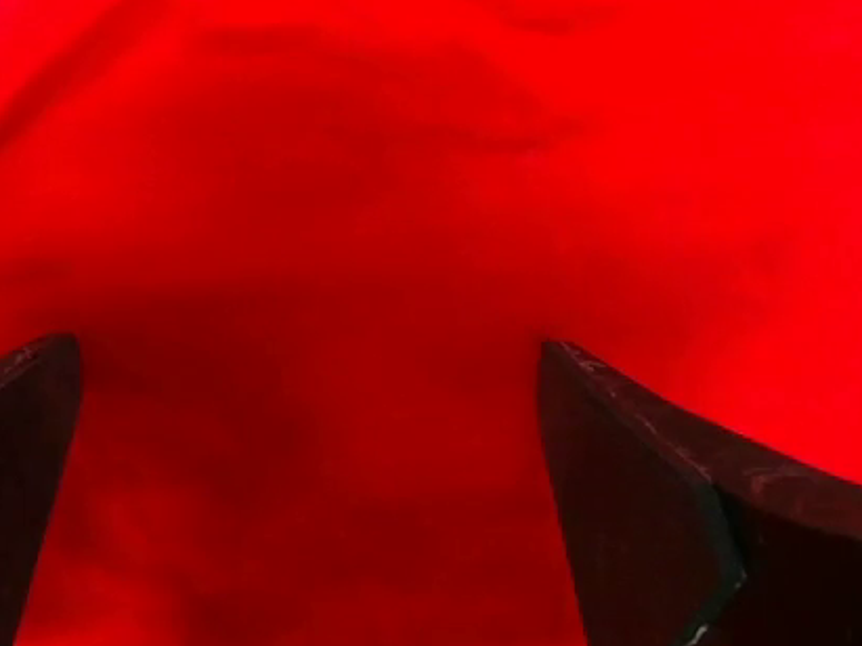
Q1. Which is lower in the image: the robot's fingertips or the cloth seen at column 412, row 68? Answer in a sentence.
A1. In the image, the robot's fingertips appear lower than the cloth seen at column 412, row 68.

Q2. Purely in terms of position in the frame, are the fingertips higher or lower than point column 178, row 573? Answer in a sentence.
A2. In the frame, the fingertips appear higher than point column 178, row 573.

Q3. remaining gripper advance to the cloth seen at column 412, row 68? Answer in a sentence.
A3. It's 36mm.

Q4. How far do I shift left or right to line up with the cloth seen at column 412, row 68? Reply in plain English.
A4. 19mm to the right to line up with the cloth seen at column 412, row 68.

